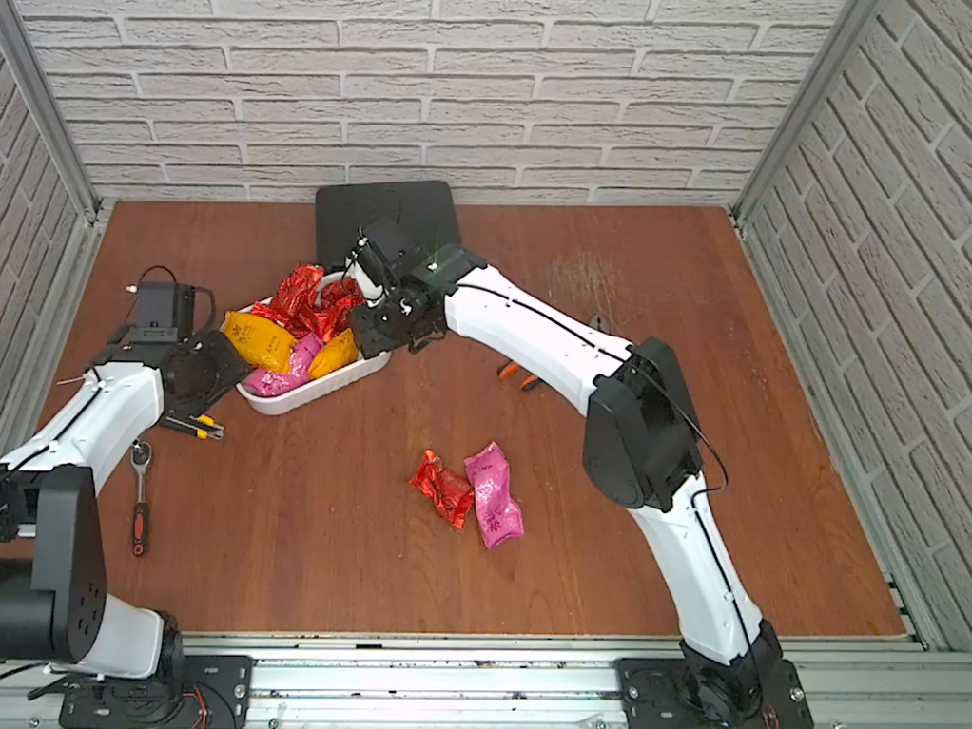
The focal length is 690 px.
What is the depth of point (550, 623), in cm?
80.7
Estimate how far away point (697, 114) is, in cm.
112.3
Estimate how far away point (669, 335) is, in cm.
106.5
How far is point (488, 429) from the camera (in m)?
0.96
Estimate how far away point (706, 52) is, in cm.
103.9
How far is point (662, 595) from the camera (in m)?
0.83
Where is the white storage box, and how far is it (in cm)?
(269, 403), 94.1 cm
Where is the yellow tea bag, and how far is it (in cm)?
(340, 352), 97.2 cm
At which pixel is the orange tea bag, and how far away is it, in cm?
(269, 348), 95.3 cm
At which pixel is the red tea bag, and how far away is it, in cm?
(447, 489), 87.1 cm
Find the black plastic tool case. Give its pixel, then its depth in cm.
(426, 211), 120.6 cm
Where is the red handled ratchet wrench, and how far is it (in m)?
(141, 453), 0.919 m
